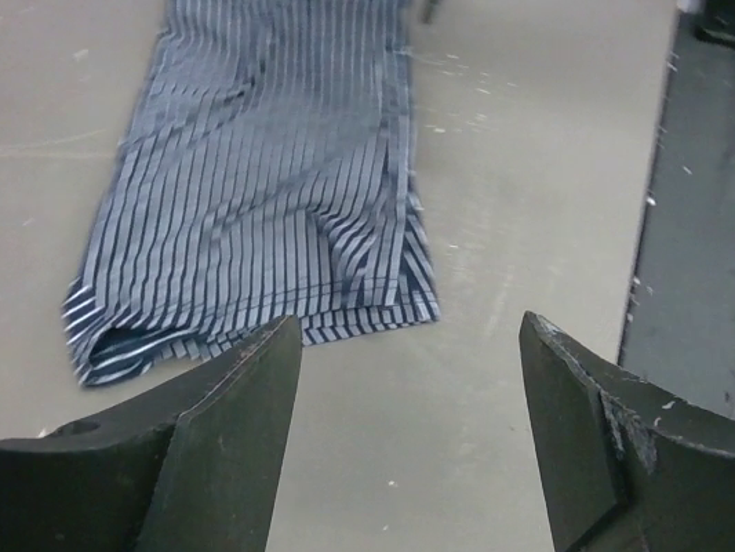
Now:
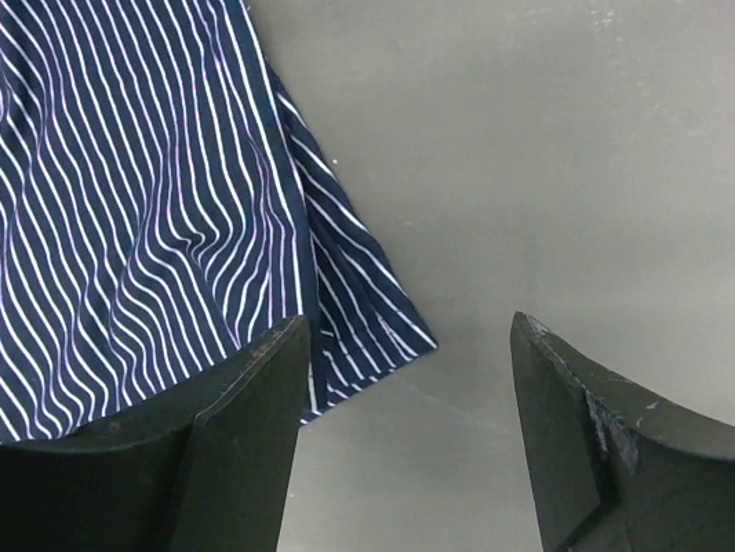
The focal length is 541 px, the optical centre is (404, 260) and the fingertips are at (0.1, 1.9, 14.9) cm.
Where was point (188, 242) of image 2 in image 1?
[314, 206]
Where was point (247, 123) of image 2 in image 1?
[389, 167]
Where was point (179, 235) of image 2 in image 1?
[311, 200]
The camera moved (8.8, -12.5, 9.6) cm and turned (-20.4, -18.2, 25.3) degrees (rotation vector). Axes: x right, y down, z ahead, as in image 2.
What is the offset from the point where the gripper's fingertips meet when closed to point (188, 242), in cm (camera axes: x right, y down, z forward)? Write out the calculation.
In image 1: (314, 206)
Lens distortion: small
Corrected for the turn = (314, 206) rotated by (20.4, 18.2, -25.3) degrees = (422, 12)
Shift in x = 422 - 188 = 234 px
Pixels from centre = 422 - 404 = 18 px
Depth = (focal length · move right - pixels from centre · move ahead) / shift = (541 · 8.8 - 18 · 9.6) / 234 = (4760.8 - 172.8) / 234 = 4588 / 234 = 19.6 cm
Right of the camera = (x - centre x) · depth / focal length = (188 - 404) · 19.6 / 541 = -7.8 cm
Down from the camera = (y - centre y) · depth / focal length = (242 - 260) · 19.6 / 541 = -0.7 cm
From the fingertips = (right, down, depth) - fingertips = (-7.8, -0.7, 19.6) - (0.1, 1.9, 14.9) = (-7.9, -2.6, 4.7) cm
Between the fingers? no
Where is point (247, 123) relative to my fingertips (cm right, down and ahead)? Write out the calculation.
In image 1: (389, 167)
Lens distortion: small
Corrected for the turn = (389, 167) rotated by (20.4, 18.2, -25.3) degrees = (477, -78)
Shift in x = 477 - 247 = 230 px
Pixels from centre = 477 - 404 = 73 px
Depth = (focal length · move right - pixels from centre · move ahead) / shift = (541 · 8.8 - 73 · 9.6) / 230 = (4760.8 - 700.8) / 230 = 4060 / 230 = 17.7 cm
Right of the camera = (x - centre x) · depth / focal length = (247 - 404) · 17.7 / 541 = -5.1 cm
Down from the camera = (y - centre y) · depth / focal length = (123 - 260) · 17.7 / 541 = -4.5 cm
From the fingertips = (right, down, depth) - fingertips = (-5.1, -4.5, 17.7) - (0.1, 1.9, 14.9) = (-5.2, -6.4, 2.8) cm
Between the fingers? no
